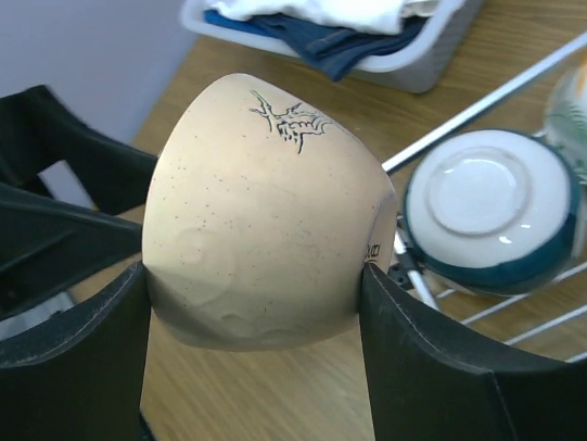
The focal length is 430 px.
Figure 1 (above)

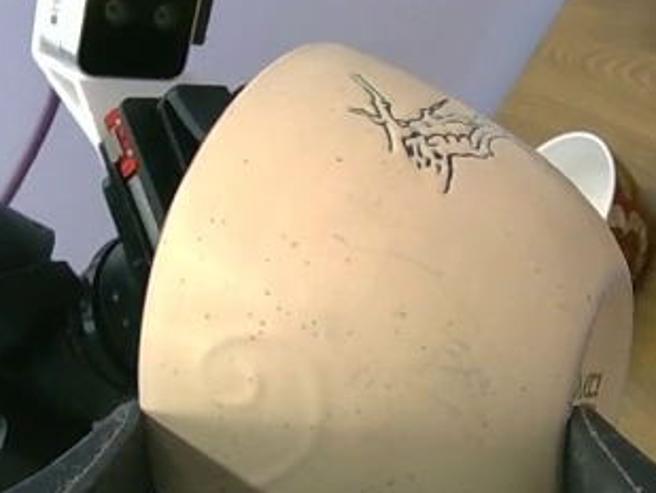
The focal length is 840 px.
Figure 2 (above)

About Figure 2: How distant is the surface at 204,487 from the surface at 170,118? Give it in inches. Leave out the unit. 6
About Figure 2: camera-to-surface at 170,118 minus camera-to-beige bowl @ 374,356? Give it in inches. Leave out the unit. 5
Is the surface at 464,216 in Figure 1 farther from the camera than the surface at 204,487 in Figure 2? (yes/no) Yes
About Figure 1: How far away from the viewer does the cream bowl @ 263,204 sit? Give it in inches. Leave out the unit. 5
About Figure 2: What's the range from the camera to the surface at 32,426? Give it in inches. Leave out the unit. 13
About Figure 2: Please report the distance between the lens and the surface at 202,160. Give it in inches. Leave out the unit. 5
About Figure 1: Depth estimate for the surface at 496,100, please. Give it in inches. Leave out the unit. 11
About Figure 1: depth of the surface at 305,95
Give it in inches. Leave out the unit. 20
